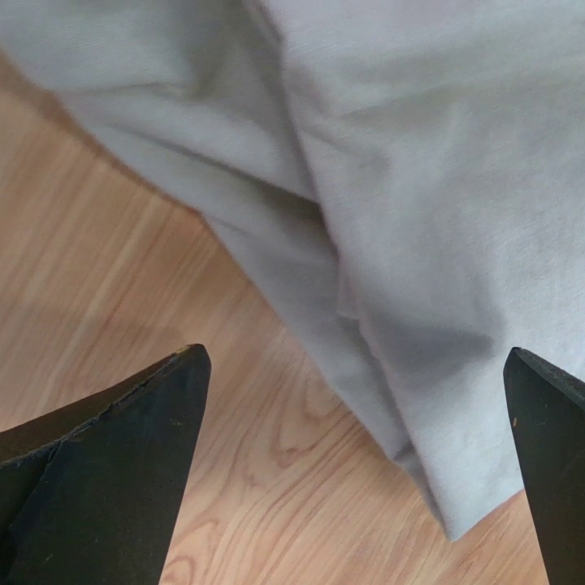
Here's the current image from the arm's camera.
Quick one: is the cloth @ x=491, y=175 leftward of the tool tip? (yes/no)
no

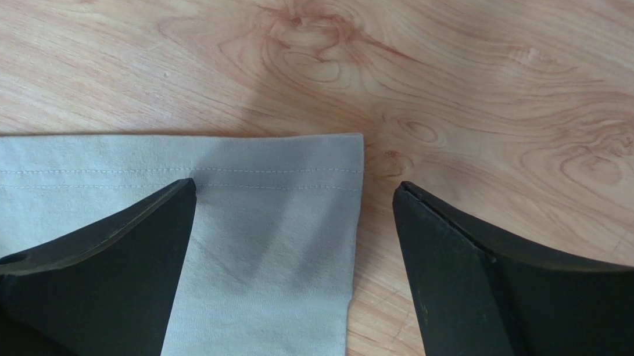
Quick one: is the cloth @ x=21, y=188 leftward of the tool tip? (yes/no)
yes

